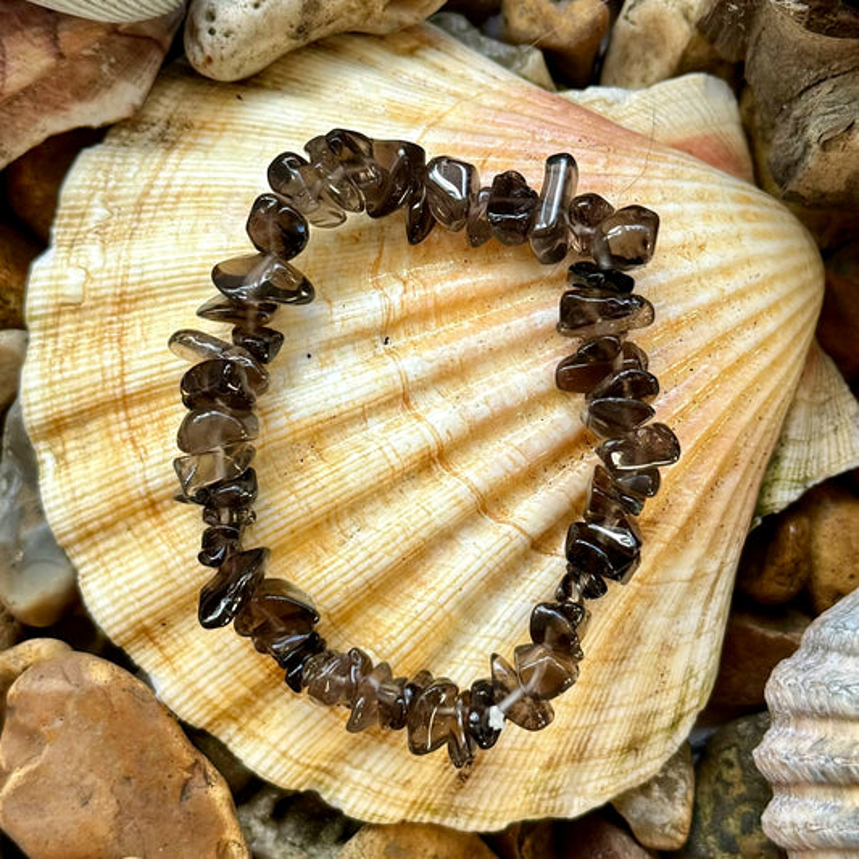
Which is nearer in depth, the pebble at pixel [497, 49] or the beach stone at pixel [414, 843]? beach stone
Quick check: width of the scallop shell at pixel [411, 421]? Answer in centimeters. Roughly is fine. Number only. 10
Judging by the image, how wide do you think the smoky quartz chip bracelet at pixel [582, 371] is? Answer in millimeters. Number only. 62
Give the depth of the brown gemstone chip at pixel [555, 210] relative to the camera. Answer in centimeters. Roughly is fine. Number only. 17
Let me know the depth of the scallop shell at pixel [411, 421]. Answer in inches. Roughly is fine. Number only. 7
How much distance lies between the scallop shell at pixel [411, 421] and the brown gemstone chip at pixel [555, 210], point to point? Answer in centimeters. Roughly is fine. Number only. 3
